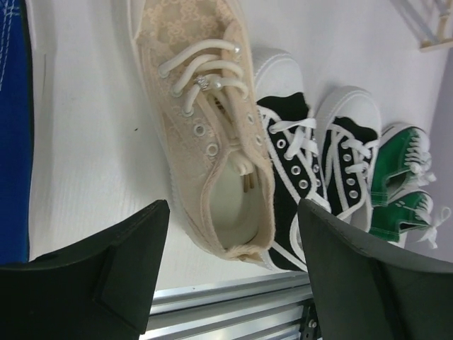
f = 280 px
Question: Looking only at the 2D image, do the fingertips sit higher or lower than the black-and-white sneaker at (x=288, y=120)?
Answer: The fingertips are lower in the 2D image.

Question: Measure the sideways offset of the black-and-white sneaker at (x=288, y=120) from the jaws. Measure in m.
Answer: The side offset from the fingertips to the black-and-white sneaker at (x=288, y=120) works out to 0.056 meters to the right.

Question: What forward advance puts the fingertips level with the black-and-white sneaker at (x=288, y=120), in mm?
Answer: Only counting the approach direction, the black-and-white sneaker at (x=288, y=120) is forward of the fingertip plane by 135 millimeters.

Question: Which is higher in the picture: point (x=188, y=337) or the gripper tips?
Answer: The gripper tips are higher in the picture.

